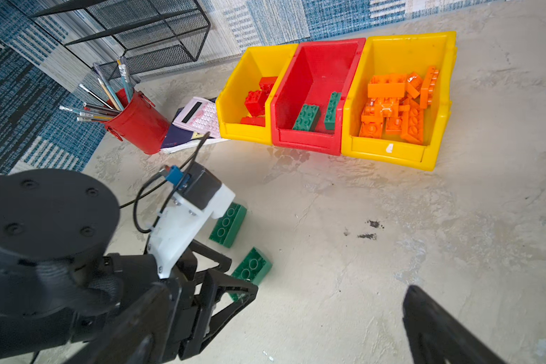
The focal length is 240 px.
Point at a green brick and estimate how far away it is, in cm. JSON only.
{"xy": [227, 226], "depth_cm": 37.3}
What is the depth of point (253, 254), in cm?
33.9
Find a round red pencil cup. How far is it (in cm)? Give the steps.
Position in the image: (140, 125)
Edges: (128, 140), (148, 99)
Size in the image = √((148 − 128)² + (140 − 99)²) = 46 px
True size ≈ 9.5 cm
Distance = focal length × true size ÷ size in the image = 240 × 9.5 ÷ 46 = 49.6 cm
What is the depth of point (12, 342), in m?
0.135
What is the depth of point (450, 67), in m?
0.300
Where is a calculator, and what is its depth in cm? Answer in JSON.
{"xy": [197, 117], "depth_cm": 52.9}
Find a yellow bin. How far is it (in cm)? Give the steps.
Position in the image: (404, 54)
Edges: (387, 161), (410, 35)
Size in the image = √((410 − 387)² + (161 − 35)²) = 128 px
True size ≈ 18.0 cm
Distance = focal length × true size ÷ size in the image = 240 × 18.0 ÷ 128 = 33.8 cm
